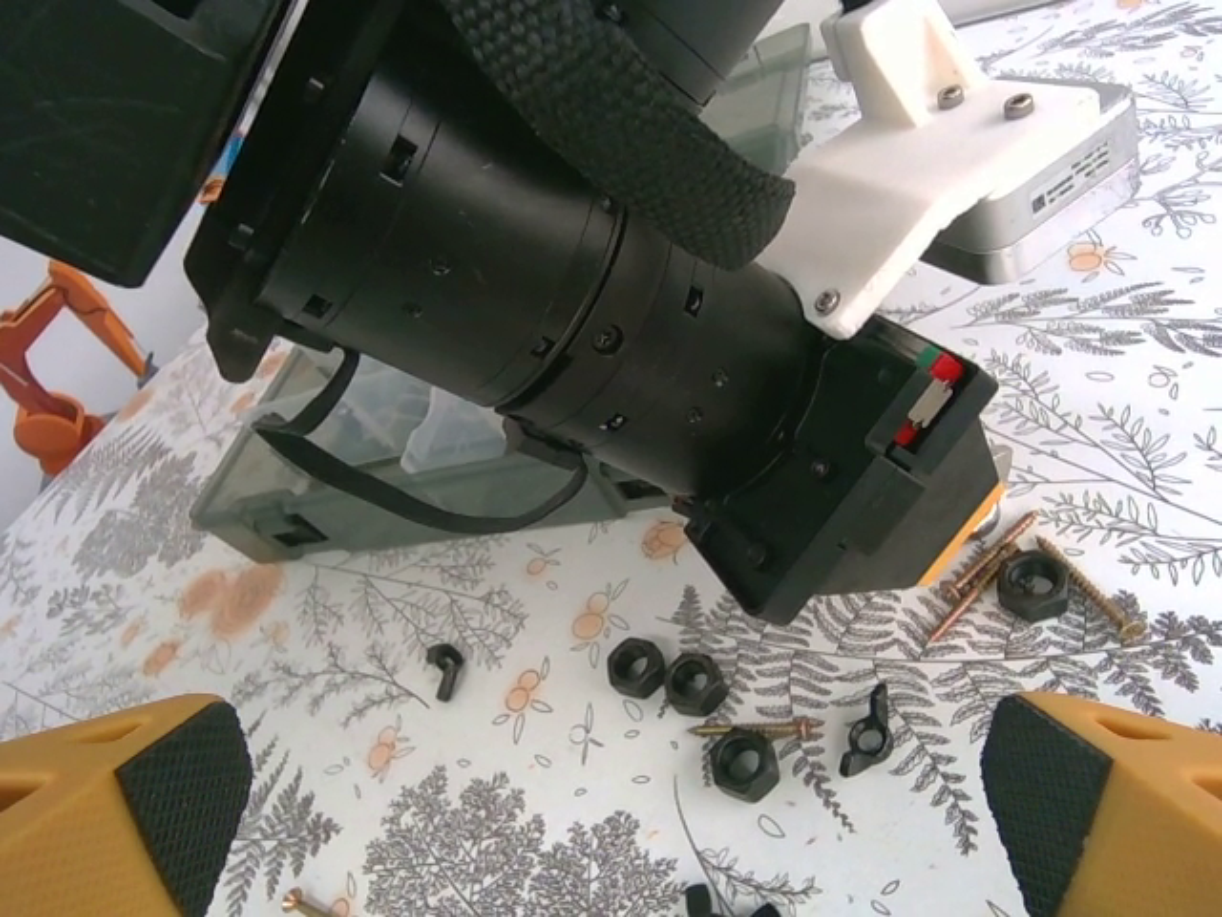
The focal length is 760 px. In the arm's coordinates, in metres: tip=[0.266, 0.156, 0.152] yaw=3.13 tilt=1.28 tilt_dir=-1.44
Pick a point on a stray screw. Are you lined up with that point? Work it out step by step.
Stray screw: pixel (1020, 106)
Going straight down, the gripper lands: below the picture
Error right in the picture ≈ 0.089 m
Error up in the picture ≈ 0.115 m
Picture right, in the arm's axes = (cos(yaw), sin(yaw)) = (cos(3.13), sin(3.13)) = (-1.000, 0.012)
Picture up, in the arm's axes = (-sin(yaw), cos(yaw)) = (-0.012, -1.000)
Move = error right × picture right + error up × picture up = 0.089 × (-1.000, 0.012) + 0.115 × (-0.012, -1.000) = (-0.090, -0.114) m
Goal = tip + move = (0.266, 0.156) + (-0.090, -0.114) = (0.176, 0.042) m
Distance to move = √((-0.090)² + (-0.114)²) = 0.145 m
Lined up (within 0.02 m)? 0.145 ≥ 0.02, so no
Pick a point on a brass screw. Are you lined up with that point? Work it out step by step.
Brass screw: pixel (1007, 549)
Going straight down, the gripper lands: below the picture
Error right in the picture ≈ 0.068 m
Error up in the picture ≈ 0.099 m
Picture right, in the arm's axes = (cos(yaw), sin(yaw)) = (cos(3.13), sin(3.13)) = (-1.000, 0.012)
Picture up, in the arm's axes = (-sin(yaw), cos(yaw)) = (-0.012, -1.000)
Move = error right × picture right + error up × picture up = 0.068 × (-1.000, 0.012) + 0.099 × (-0.012, -1.000) = (-0.069, -0.098) m
Goal = tip + move = (0.266, 0.156) + (-0.069, -0.098) = (0.197, 0.058) m
Distance to move = √((-0.069)² + (-0.098)²) = 0.120 m
Lined up (within 0.02 m)? 0.120 ≥ 0.02, so no
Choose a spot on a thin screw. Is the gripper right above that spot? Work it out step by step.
Thin screw: pixel (1131, 625)
Going straight down, the gripper lands: below the picture
Error right in the picture ≈ 0.088 m
Error up in the picture ≈ 0.067 m
Picture right, in the arm's axes = (cos(yaw), sin(yaw)) = (cos(3.13), sin(3.13)) = (-1.000, 0.012)
Picture up, in the arm's axes = (-sin(yaw), cos(yaw)) = (-0.012, -1.000)
Move = error right × picture right + error up × picture up = 0.088 × (-1.000, 0.012) + 0.067 × (-0.012, -1.000) = (-0.089, -0.066) m
Goal = tip + move = (0.266, 0.156) + (-0.089, -0.066) = (0.177, 0.090) m
Distance to move = √((-0.089)² + (-0.066)²) = 0.111 m
Lined up (within 0.02 m)? 0.111 ≥ 0.02, so no
